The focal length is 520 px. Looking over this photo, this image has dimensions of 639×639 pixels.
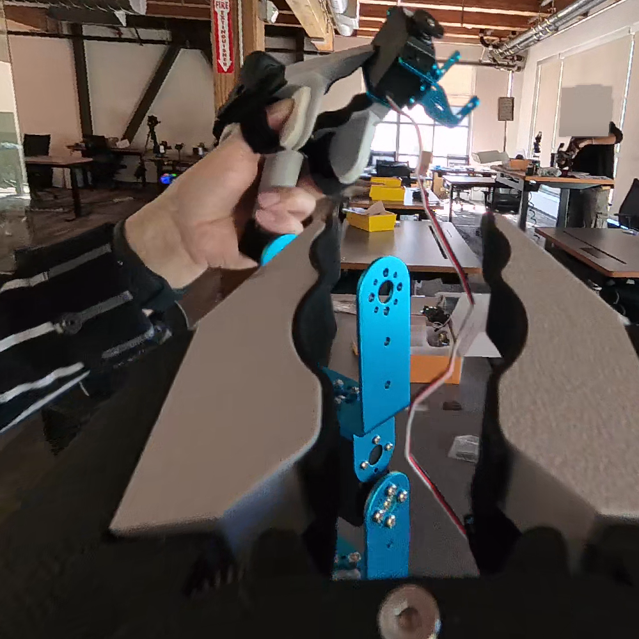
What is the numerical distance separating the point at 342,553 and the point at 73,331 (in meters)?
0.225

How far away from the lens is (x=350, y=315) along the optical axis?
194.9 centimetres

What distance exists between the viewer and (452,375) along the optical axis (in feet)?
4.698

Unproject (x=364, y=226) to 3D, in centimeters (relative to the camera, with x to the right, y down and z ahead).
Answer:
(29.7, -60.9, 321.1)

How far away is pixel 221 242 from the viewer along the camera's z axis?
36.4cm

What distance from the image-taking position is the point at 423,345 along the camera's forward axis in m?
1.540

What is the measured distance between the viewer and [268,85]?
335mm

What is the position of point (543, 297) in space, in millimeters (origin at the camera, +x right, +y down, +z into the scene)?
(43, -5, 94)

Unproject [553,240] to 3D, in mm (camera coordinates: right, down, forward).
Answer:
(1517, -522, 3081)

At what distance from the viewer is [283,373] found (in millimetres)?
88

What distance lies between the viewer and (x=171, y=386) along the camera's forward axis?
8.9 cm

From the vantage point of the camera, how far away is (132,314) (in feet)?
1.251

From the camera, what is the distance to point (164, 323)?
404 mm
